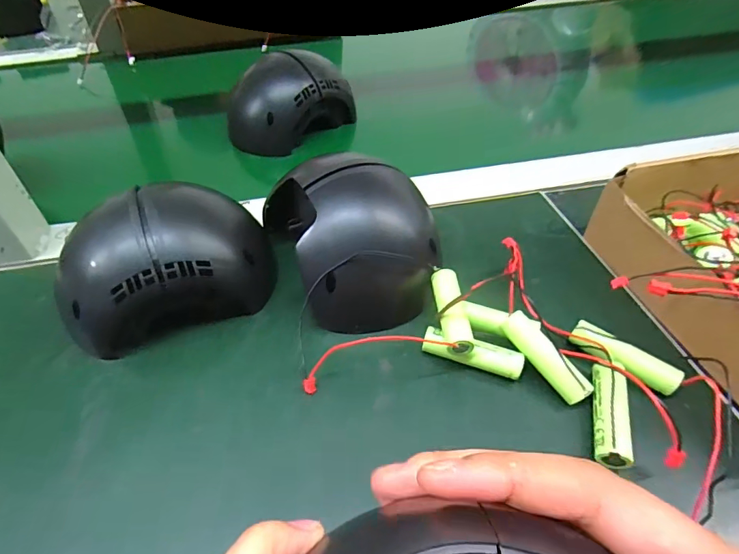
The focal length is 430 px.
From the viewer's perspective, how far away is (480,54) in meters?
0.937

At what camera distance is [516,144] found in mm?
967

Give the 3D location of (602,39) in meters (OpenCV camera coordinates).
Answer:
(0.437, -0.450, 0.882)

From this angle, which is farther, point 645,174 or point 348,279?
point 645,174

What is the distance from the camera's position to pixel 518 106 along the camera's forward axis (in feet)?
3.008

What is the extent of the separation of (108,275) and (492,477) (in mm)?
209

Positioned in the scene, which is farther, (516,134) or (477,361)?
(516,134)

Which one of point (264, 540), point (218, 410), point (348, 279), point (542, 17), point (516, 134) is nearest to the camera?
point (264, 540)

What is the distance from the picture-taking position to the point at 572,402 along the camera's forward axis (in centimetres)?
22.3

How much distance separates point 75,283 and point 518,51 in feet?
2.927

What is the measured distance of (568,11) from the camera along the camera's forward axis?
0.780 m

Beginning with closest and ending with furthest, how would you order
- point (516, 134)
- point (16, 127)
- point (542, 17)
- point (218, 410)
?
point (218, 410)
point (16, 127)
point (542, 17)
point (516, 134)

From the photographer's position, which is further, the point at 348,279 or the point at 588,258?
the point at 588,258

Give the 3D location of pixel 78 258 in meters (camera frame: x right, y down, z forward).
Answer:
(-0.164, -0.010, 0.228)

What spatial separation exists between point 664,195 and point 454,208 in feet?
0.418

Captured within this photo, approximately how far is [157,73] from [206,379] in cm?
60.1

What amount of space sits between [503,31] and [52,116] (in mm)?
808

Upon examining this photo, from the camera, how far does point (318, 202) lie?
0.239 metres

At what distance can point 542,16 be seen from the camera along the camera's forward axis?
0.808 metres

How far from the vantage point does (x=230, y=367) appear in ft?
0.761

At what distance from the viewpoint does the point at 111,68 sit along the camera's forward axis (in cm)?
59.3

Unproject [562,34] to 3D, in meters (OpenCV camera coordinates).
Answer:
(0.328, -0.418, 0.794)

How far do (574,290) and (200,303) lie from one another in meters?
0.225
